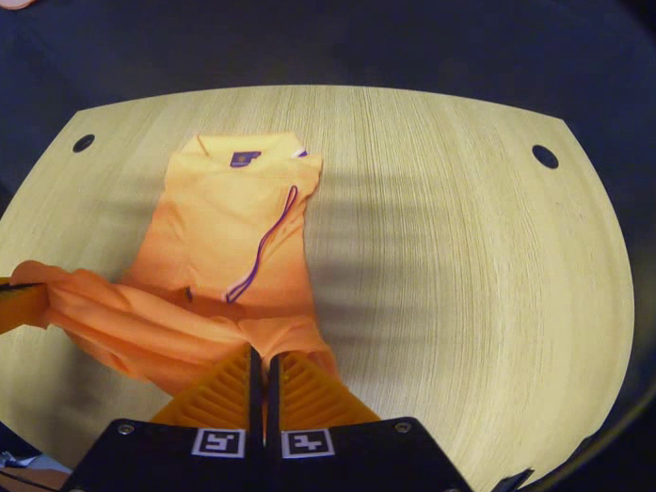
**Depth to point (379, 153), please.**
From the viewpoint of this photo, point (379, 153) is 388 mm away.

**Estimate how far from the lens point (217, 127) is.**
Point (217, 127) sits 423 mm from the camera.

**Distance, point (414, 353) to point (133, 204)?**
Between point (414, 353) and point (133, 204), the distance is 397 mm.

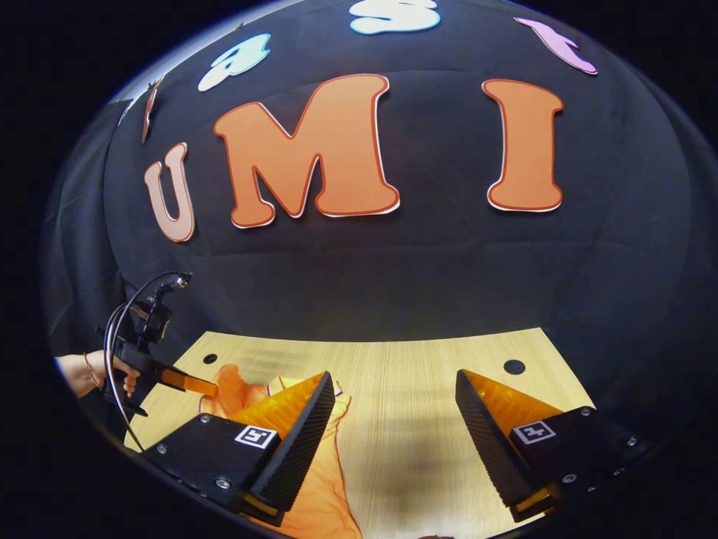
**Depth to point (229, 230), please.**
From the viewpoint of this photo, point (229, 230) is 505 mm away.

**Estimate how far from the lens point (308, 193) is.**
Point (308, 193) sits 422 mm from the camera.

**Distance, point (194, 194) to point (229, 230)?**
Between point (194, 194) and point (229, 230), the distance is 157 mm.

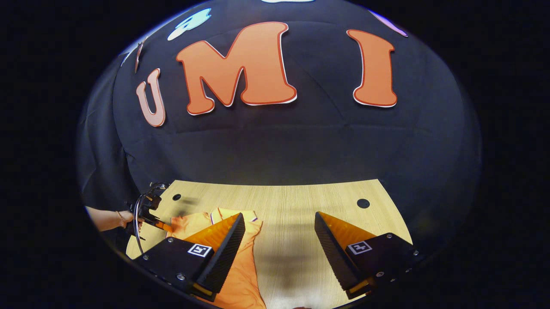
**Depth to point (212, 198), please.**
From the viewpoint of this photo, point (212, 198) is 544 mm away.

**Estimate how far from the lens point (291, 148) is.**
Point (291, 148) sits 444 mm from the camera.

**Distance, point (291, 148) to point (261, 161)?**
Between point (291, 148) and point (261, 161), the distance is 128 mm.

